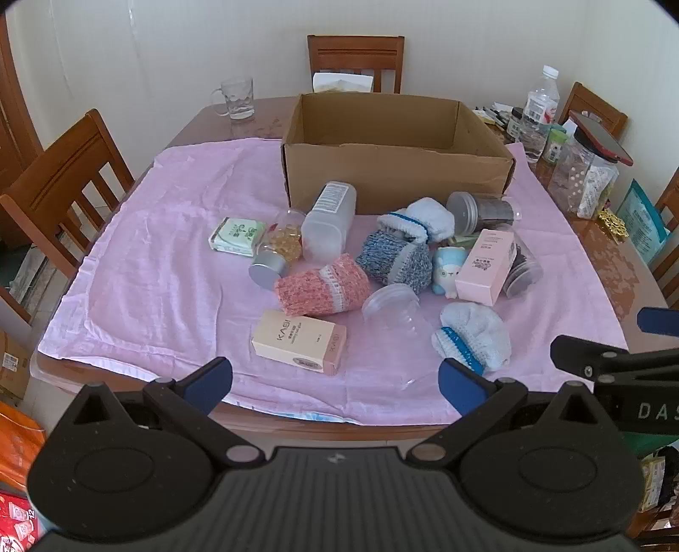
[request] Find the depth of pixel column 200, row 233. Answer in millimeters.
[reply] 395
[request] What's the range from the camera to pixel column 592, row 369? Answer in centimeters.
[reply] 10.3
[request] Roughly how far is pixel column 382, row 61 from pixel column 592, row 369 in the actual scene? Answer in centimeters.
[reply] 132.5
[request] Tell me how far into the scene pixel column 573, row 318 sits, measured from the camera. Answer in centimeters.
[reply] 30.6
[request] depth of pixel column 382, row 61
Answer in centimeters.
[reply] 103.3
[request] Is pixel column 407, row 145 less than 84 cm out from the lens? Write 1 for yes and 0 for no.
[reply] 1
